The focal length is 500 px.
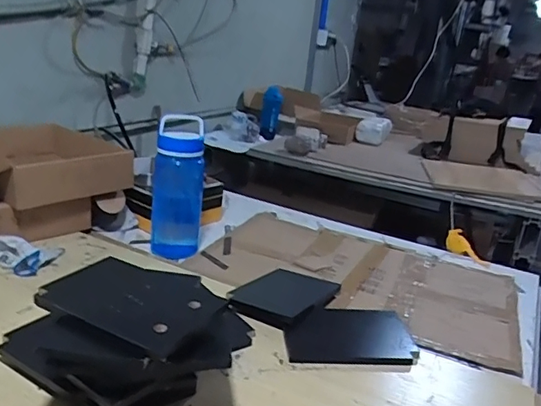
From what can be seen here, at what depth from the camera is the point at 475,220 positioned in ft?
6.306

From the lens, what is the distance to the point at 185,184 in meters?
1.035

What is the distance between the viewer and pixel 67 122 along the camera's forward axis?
152.0 cm

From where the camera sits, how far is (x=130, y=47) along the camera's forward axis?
157.3 cm

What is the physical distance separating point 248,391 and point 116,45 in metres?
1.207

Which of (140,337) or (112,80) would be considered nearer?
(140,337)

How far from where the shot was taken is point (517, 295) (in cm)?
100.5

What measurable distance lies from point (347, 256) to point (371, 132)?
102.3 centimetres

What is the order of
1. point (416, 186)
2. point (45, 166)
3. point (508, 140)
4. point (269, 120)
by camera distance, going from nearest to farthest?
point (45, 166) < point (416, 186) < point (508, 140) < point (269, 120)

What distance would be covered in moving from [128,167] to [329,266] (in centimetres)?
49.3

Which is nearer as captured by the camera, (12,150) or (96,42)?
(12,150)

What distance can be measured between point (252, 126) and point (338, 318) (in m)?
1.277

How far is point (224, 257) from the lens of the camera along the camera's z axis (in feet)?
3.437

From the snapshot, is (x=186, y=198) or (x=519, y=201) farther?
(x=519, y=201)

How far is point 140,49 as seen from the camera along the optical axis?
1597 millimetres

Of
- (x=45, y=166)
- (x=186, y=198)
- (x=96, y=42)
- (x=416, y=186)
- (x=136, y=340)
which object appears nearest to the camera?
(x=136, y=340)

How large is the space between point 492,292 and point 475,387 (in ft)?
1.196

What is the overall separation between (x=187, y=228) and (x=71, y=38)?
695 millimetres

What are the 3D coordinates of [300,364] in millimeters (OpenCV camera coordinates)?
(43, 233, 717)

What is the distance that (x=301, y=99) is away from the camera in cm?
209.4

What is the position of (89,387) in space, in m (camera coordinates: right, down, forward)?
(-0.205, 0.209, 0.564)

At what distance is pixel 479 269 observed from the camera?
3.675 ft

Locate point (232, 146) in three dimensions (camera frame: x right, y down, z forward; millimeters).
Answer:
(-138, -209, 1822)
